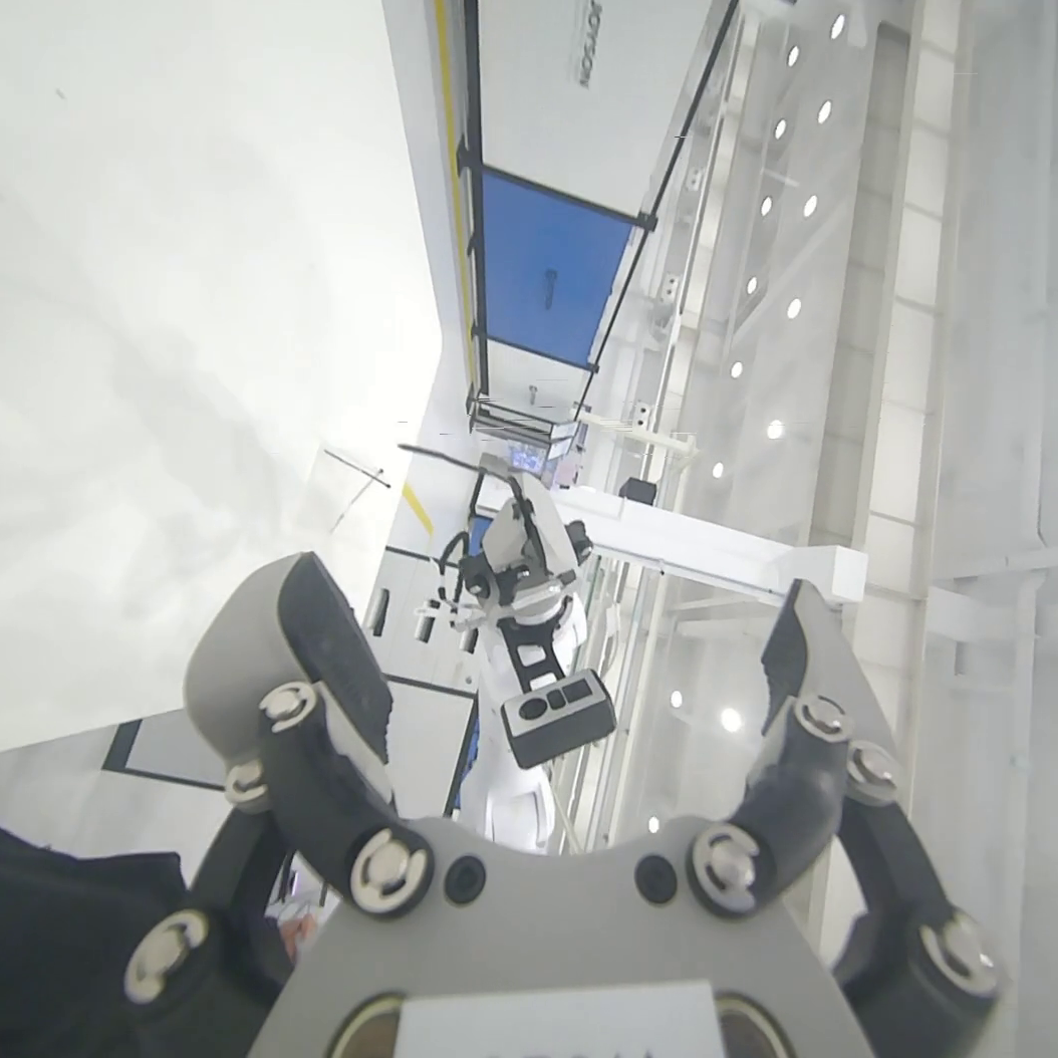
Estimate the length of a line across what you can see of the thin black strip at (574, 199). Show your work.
Real size ≈ 86.8 cm
Opposite edges: (482, 171), (655, 224)
Size in the image = sqrt((655 - 482)^2 + (224 - 171)^2) = 181 px
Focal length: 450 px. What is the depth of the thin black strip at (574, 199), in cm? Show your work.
Depth = focal length * real size / size in the image = 450 * 86.8 / 181 = 215.8 cm
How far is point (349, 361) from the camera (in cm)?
48.4
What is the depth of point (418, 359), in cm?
69.2
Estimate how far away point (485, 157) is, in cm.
207.9
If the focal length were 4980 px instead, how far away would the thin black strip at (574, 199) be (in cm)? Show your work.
Depth = focal length * real size / size in the image = 4980 * 86.8 / 181 = 2388.2 cm
